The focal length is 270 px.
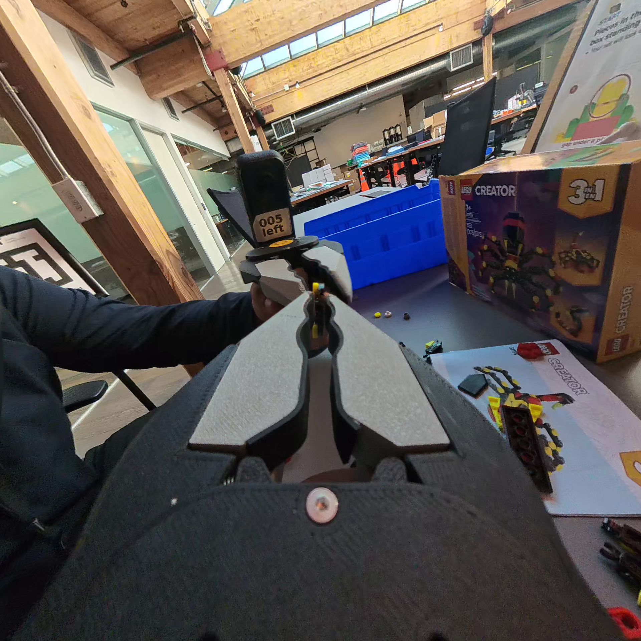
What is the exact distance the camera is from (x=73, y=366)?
14.87 inches

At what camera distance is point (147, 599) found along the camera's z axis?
0.129 ft

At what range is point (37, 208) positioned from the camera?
2528 millimetres

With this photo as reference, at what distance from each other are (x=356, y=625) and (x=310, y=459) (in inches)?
7.43

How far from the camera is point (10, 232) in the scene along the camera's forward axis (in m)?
0.803

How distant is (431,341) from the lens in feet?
0.897

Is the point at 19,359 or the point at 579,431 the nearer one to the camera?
the point at 579,431

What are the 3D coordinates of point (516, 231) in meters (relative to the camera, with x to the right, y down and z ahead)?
(0.167, -0.076, 0.229)

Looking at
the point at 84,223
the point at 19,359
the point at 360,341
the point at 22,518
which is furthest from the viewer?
the point at 84,223

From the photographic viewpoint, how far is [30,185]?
8.228ft

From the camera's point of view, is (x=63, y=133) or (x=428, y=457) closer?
(x=428, y=457)

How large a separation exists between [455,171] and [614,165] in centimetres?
154.4

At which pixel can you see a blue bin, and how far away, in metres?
(378, 239), 0.407 metres

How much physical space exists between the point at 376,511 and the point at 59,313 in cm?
47.2

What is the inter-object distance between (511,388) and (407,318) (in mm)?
145

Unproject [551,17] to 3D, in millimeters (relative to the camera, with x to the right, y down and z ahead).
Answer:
(4193, -5501, 4877)

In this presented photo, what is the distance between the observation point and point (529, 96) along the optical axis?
4.294 m

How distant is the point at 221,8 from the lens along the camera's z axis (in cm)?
485.0
